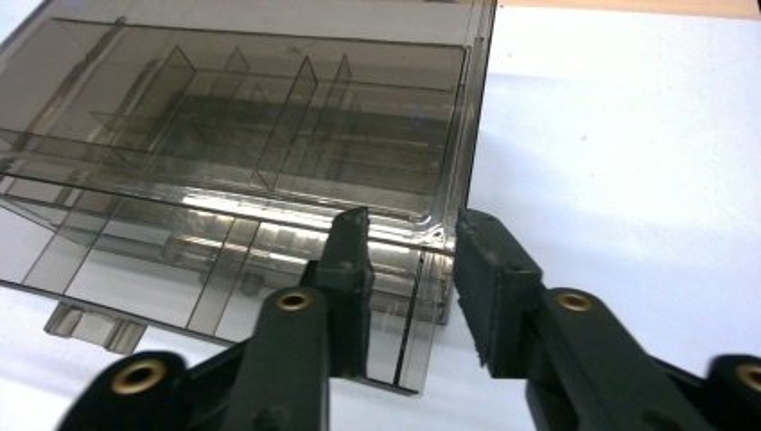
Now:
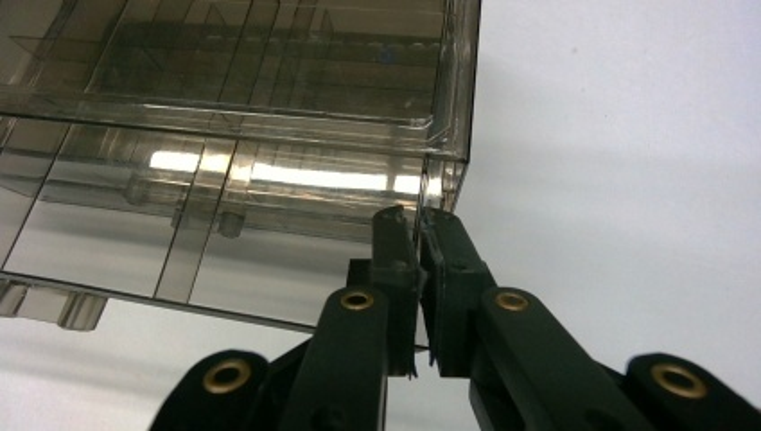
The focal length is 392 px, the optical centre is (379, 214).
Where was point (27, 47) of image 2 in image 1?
[101, 120]
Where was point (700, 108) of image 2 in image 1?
[709, 198]
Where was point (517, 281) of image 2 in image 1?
hidden
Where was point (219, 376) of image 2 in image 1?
on the gripper
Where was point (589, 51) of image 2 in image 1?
[599, 138]
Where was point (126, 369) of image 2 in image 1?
hidden
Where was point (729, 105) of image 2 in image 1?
[738, 196]
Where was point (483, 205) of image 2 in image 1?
hidden
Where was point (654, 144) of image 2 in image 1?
[662, 231]
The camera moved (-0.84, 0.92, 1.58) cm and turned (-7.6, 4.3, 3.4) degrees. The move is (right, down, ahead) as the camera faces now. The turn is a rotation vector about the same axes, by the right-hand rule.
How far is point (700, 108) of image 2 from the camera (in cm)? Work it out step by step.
In image 1: (709, 198)
Lens distortion: small
Corrected for the turn = (709, 198) rotated by (7.6, -4.3, -3.4) degrees = (664, 130)
Disparity in x = 664 - 700 = -36 px
Pixels from centre = 664 - 379 = 285 px
Depth = (focal length * move right - pixels from centre * move ahead) / disparity = (392 * (-0.84) - 285 * 1.58) / (-36) = (-329.28 - 450.3) / (-36) = -779.58 / (-36) = 21.7 cm
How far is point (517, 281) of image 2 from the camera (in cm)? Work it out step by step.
In image 1: hidden, so can't triangulate
Depth by eye: about 19.3 cm
